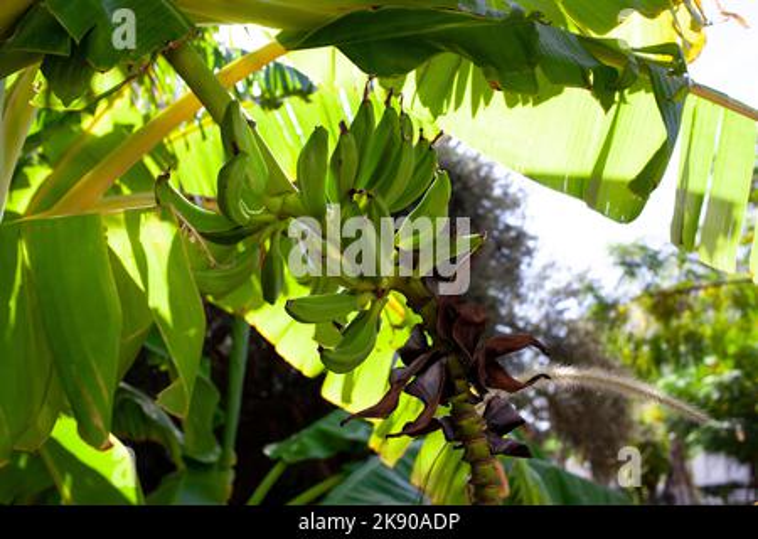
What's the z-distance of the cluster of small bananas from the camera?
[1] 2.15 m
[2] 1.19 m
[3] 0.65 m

1

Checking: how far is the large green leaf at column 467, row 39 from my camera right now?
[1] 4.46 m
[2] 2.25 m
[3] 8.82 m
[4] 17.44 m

2

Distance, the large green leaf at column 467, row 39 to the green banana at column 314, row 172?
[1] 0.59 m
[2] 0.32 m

2

